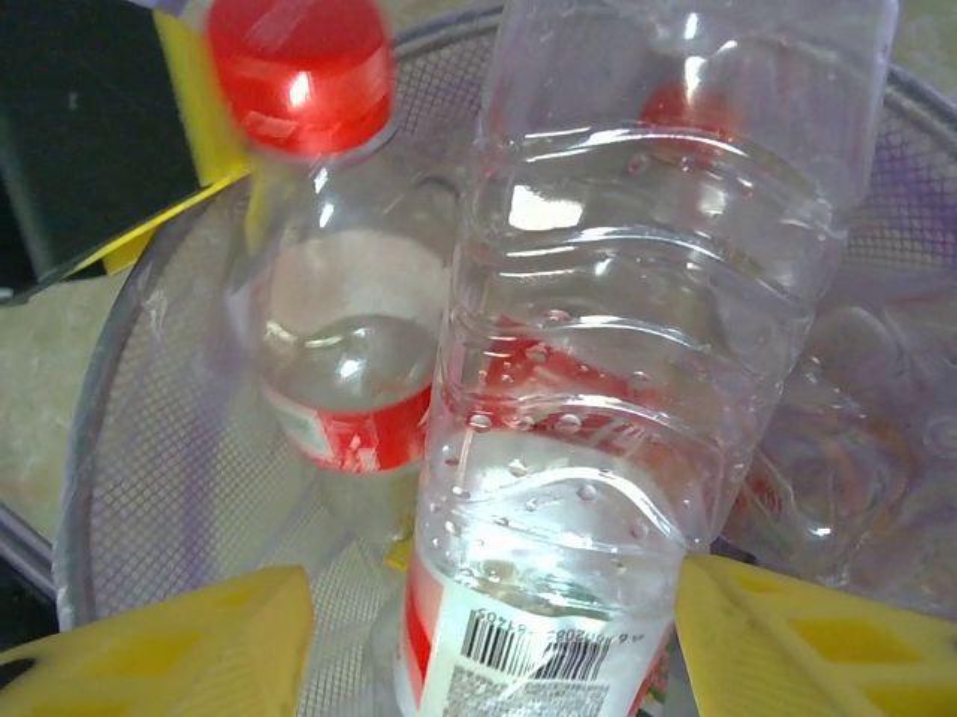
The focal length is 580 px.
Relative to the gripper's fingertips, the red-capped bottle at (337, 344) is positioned 1.5 inches to the left, 0.5 inches up and 2.7 inches forward.
